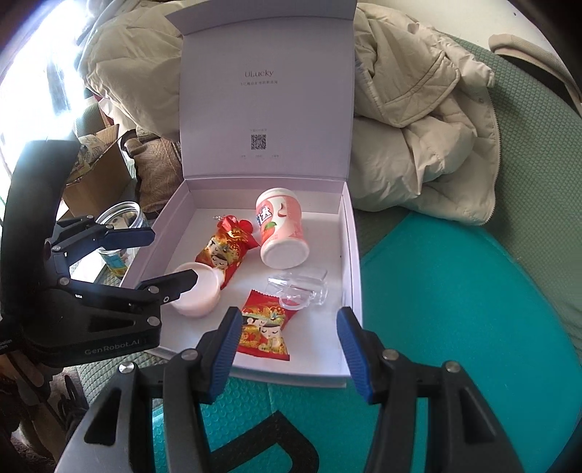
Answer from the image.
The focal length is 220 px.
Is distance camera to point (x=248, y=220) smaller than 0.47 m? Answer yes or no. yes
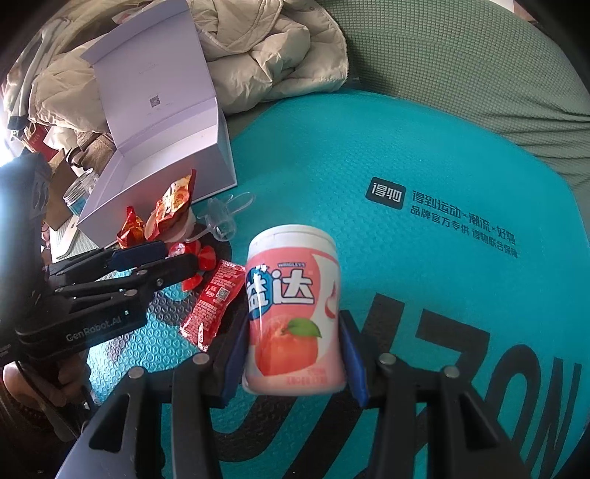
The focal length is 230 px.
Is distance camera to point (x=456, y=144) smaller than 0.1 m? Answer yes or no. no
